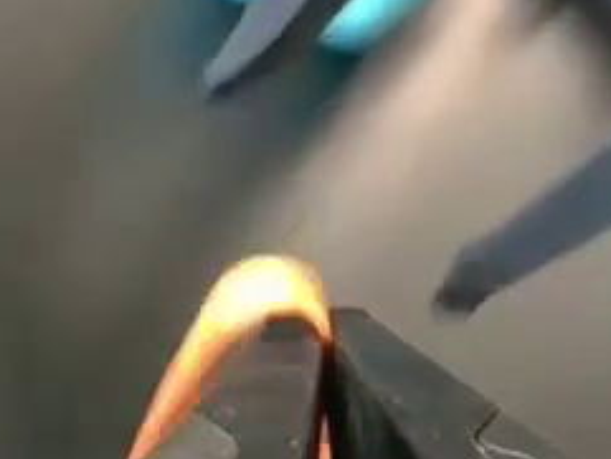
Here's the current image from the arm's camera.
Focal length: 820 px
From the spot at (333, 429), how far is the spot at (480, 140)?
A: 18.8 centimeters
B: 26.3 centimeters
B
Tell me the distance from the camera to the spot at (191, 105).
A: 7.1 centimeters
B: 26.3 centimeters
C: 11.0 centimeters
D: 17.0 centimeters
B
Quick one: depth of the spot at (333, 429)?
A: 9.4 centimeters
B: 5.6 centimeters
A
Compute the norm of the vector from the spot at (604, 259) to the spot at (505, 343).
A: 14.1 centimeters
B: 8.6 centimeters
B
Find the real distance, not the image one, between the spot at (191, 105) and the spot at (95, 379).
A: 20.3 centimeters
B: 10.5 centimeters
B
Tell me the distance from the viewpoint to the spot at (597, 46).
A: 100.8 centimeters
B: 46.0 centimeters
B
